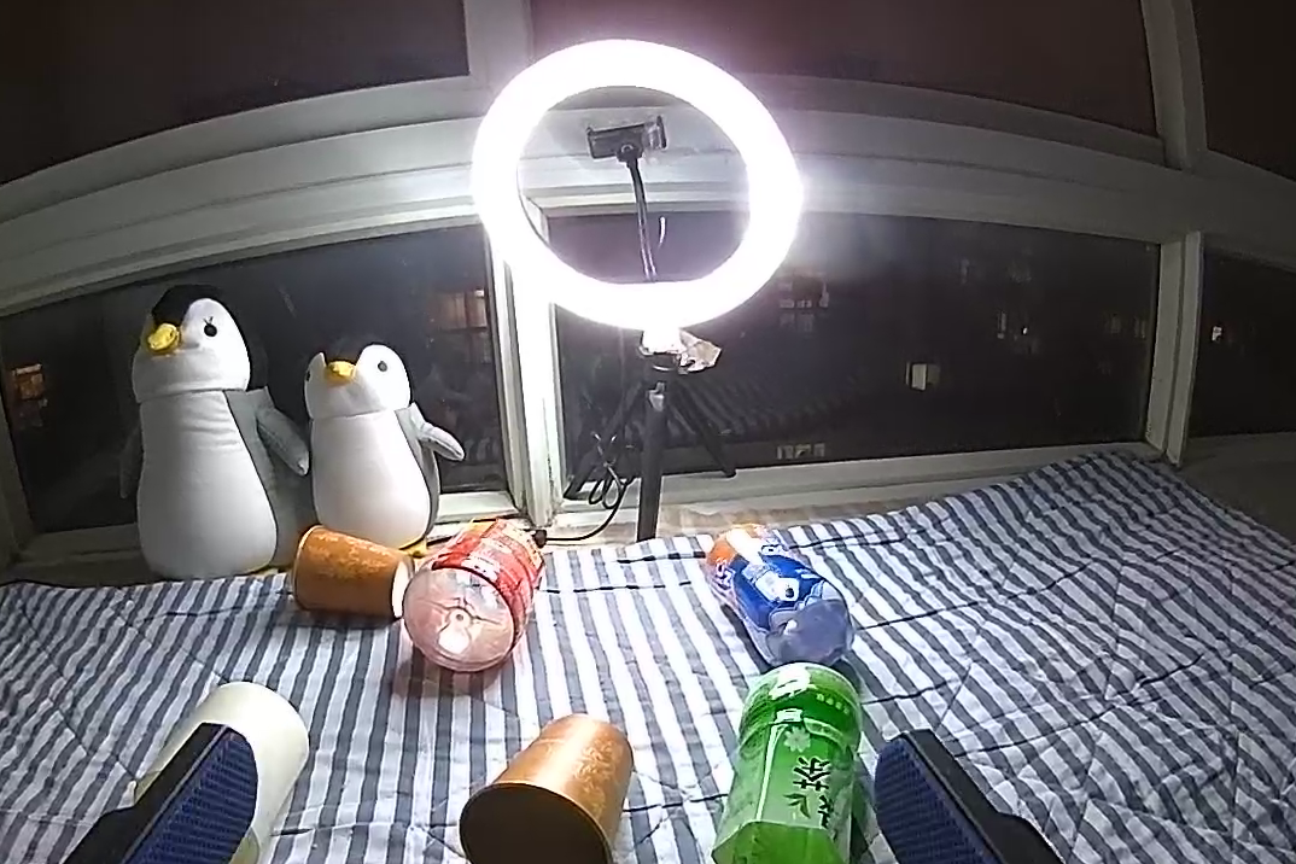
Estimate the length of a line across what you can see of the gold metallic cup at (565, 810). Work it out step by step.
Actual span ~ 6.5 cm
Edges: (477, 791), (619, 822)
Span in pixels = sqrt((619 - 477)**2 + (822 - 791)**2) = 145 px
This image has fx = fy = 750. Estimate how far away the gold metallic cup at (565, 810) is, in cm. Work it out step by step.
Depth = focal length * actual span / span in pixels = 750 * 6.5 / 145 = 33.6 cm
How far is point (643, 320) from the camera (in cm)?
63.7
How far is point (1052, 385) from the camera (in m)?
0.81
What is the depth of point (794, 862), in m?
0.29
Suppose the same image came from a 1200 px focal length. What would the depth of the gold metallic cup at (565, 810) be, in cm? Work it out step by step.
Depth = focal length * actual span / span in pixels = 1200 * 6.5 / 145 = 53.8 cm
